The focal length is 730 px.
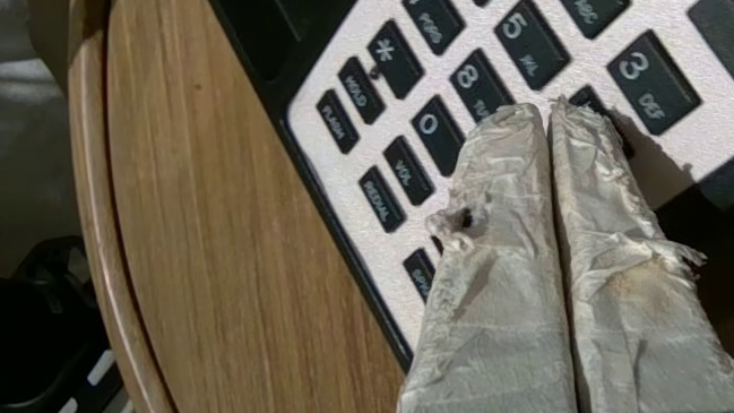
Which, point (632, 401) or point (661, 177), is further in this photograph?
point (661, 177)

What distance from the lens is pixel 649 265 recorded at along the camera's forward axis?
0.267ft

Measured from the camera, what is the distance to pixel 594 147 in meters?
0.10

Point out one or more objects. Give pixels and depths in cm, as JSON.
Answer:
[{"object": "keys", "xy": [534, 44], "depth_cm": 12.7}]

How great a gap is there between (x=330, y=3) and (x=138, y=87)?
152 millimetres

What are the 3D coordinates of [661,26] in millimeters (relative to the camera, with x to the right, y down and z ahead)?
(47, -29, 109)

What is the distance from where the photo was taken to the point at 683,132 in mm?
110

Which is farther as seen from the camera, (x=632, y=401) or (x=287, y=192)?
(x=287, y=192)

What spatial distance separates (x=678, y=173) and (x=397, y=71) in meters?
0.07

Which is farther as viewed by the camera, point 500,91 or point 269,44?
point 269,44

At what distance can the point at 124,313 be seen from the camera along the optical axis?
32.5cm

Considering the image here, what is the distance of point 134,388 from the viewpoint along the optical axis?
321mm

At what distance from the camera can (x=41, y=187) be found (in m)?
0.63

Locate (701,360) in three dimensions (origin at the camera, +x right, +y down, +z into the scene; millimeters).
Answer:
(34, 16, 71)

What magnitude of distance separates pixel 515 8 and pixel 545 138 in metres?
0.03

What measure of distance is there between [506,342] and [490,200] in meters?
0.02

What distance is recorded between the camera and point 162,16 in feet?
0.93

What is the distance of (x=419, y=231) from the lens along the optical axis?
163mm
